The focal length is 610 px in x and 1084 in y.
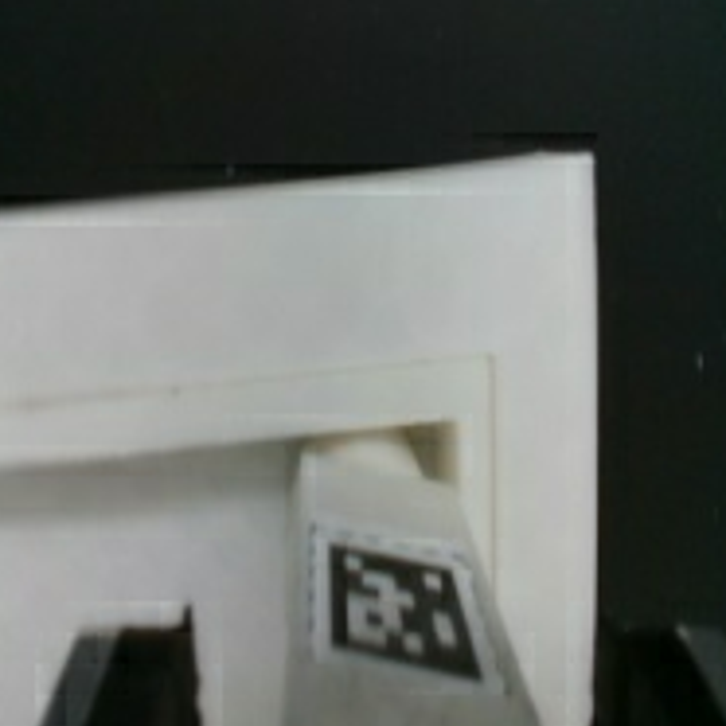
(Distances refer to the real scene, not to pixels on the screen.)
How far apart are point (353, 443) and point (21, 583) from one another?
0.084m

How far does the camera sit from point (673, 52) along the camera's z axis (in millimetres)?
147

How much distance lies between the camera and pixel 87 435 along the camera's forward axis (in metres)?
0.118

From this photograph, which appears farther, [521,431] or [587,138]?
[587,138]

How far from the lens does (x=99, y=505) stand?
0.146 metres

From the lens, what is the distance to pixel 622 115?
14.7cm

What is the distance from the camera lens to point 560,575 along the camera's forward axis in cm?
12.7

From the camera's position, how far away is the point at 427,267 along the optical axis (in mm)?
120

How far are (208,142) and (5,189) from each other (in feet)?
0.150

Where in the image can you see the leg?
(396,610)

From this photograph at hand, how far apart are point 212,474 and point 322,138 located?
5.2 centimetres

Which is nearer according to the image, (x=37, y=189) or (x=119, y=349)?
(x=119, y=349)

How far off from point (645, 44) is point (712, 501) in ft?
0.220

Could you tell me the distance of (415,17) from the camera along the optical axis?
14.1 cm

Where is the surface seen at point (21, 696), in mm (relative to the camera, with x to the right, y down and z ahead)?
(-83, 45, 149)

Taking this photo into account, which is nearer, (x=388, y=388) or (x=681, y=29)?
(x=388, y=388)

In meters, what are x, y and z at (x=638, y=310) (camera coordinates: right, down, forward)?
(0.067, -0.007, 0.152)

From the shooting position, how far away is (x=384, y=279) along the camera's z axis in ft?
0.391
